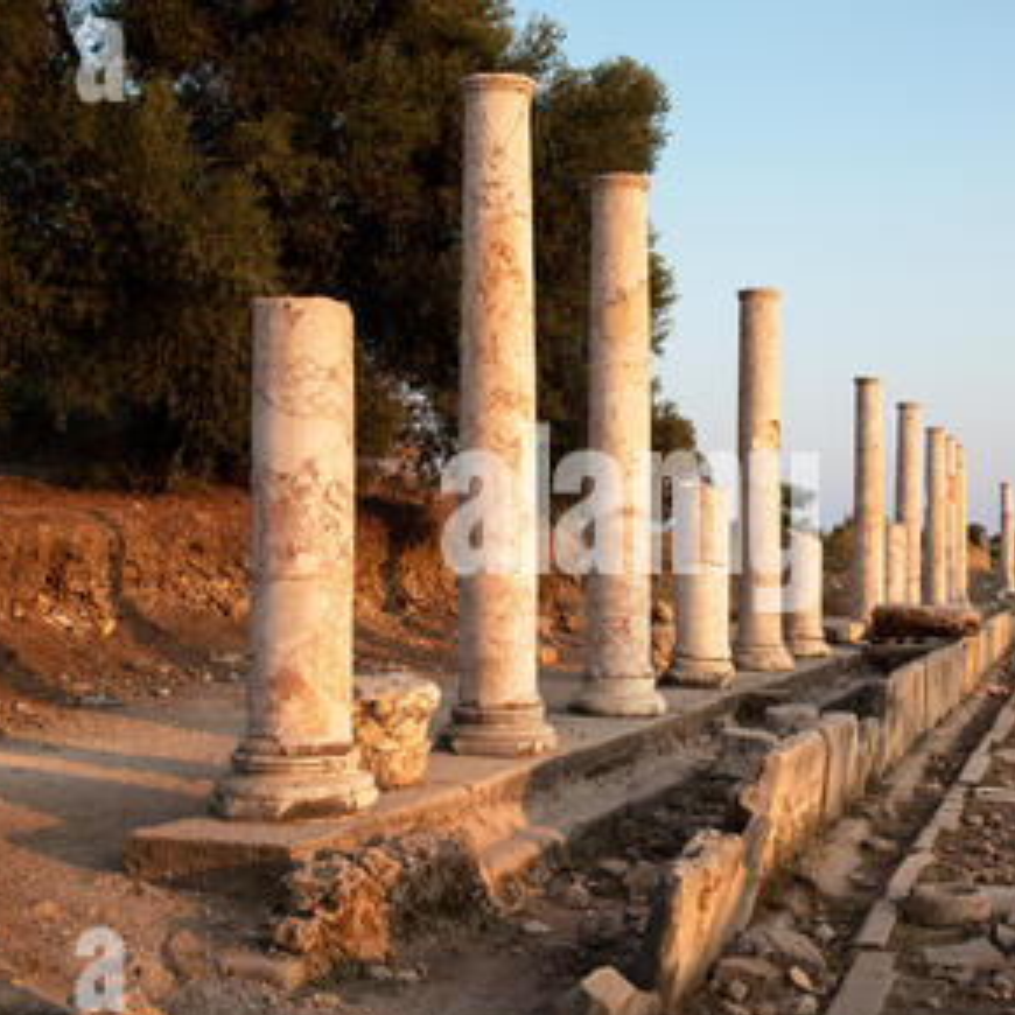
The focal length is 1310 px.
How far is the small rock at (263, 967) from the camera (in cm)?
529.9
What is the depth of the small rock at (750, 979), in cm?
539.5
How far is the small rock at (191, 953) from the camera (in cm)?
546.9
